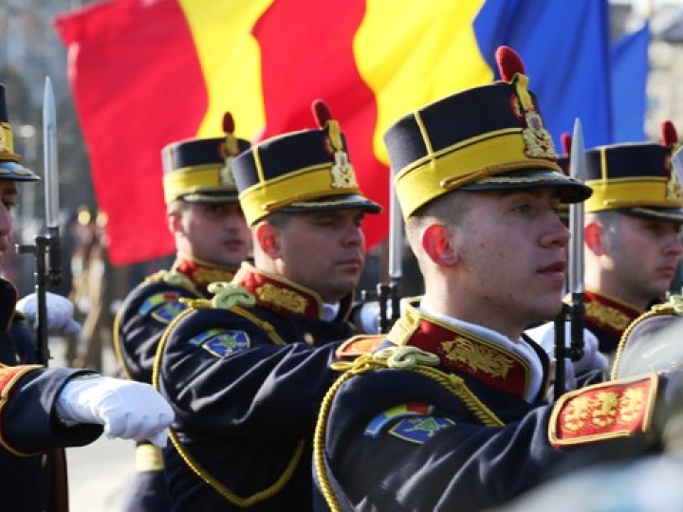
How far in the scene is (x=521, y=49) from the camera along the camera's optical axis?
13.7 m

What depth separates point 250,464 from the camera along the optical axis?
9.48 meters

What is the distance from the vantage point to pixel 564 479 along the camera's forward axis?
242 cm

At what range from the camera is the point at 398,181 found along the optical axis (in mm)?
6691

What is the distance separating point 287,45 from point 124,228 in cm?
213

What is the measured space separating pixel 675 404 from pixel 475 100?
4289 mm

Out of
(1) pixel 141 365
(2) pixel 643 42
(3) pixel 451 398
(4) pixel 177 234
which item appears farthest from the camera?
(2) pixel 643 42

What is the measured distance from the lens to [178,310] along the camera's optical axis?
12.1 meters

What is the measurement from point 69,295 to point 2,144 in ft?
77.6

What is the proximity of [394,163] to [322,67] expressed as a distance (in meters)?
7.60

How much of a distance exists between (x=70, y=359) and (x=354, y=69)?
16.1 m

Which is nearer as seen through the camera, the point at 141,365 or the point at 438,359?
the point at 438,359

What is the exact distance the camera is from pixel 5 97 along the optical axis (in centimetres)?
936

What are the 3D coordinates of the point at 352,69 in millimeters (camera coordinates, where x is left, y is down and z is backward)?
(-54, -926, -14060)

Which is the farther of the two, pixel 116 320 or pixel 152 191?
pixel 152 191

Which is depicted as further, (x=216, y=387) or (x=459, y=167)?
(x=216, y=387)

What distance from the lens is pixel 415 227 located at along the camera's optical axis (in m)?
6.49

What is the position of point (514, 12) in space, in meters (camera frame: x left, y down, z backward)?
(-0.82, -1.16, -13.45)

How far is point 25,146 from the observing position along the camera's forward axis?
66940mm

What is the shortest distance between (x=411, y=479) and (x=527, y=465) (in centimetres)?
62

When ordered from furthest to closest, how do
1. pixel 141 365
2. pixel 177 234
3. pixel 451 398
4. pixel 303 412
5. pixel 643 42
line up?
1. pixel 643 42
2. pixel 177 234
3. pixel 141 365
4. pixel 303 412
5. pixel 451 398

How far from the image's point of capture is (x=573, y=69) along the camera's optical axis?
1404 cm

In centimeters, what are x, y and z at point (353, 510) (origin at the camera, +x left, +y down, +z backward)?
(-2, 53, -590)
